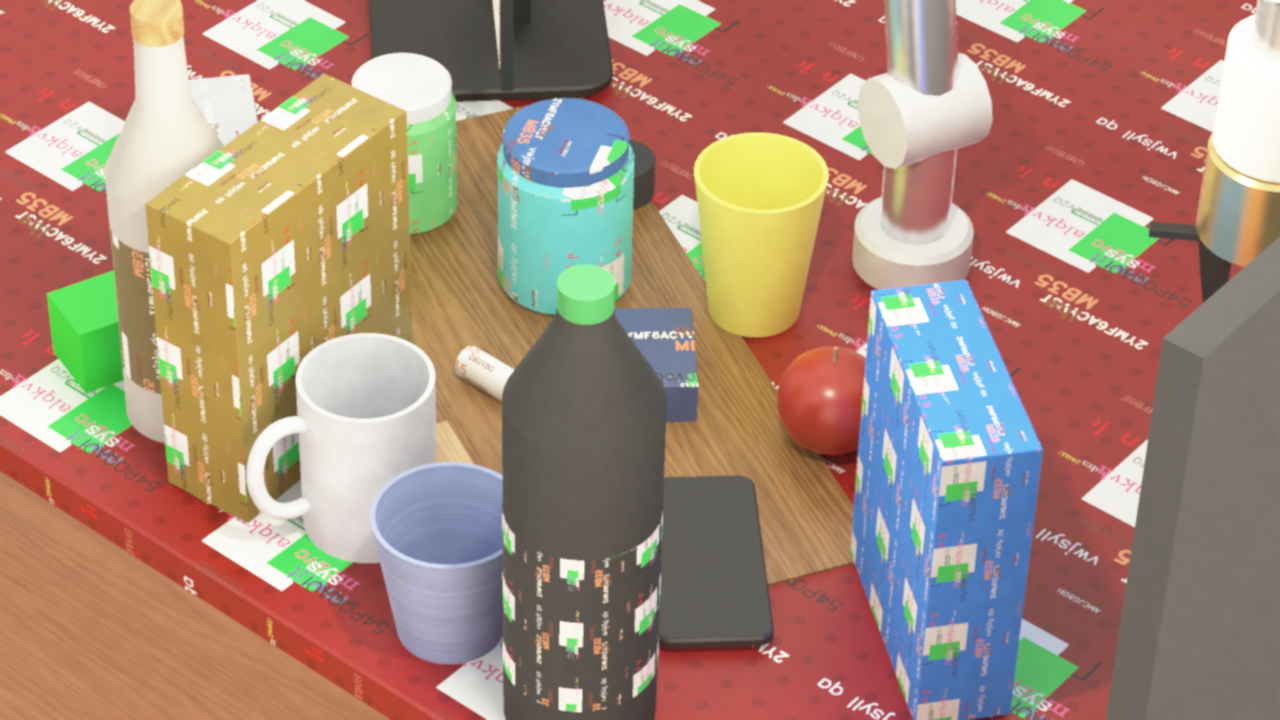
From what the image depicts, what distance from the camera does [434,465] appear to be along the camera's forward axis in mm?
2059

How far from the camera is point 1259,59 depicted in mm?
1880

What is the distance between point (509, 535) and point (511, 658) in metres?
0.091

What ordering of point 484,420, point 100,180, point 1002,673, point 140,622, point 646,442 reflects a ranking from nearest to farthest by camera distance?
1. point 646,442
2. point 1002,673
3. point 484,420
4. point 100,180
5. point 140,622

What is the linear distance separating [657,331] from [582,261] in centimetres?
7.0

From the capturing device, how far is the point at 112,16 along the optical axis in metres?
2.562

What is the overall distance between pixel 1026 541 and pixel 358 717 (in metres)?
1.214

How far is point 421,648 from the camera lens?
2055 millimetres

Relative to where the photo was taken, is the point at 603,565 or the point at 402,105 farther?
the point at 402,105

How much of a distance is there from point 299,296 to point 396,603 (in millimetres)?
195

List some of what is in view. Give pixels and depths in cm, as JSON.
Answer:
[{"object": "bottle", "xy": [582, 515], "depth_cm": 188.1}]

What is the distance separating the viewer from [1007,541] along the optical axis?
6.379 feet

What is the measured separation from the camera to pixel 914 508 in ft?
6.456

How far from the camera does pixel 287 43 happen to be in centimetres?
254.1

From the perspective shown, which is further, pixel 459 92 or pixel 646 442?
pixel 459 92

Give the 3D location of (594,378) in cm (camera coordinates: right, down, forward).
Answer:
(-2.4, 1.0, 184.5)

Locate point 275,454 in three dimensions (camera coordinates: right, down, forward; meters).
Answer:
(-0.220, 0.057, 2.139)

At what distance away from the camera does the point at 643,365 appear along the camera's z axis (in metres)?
1.870
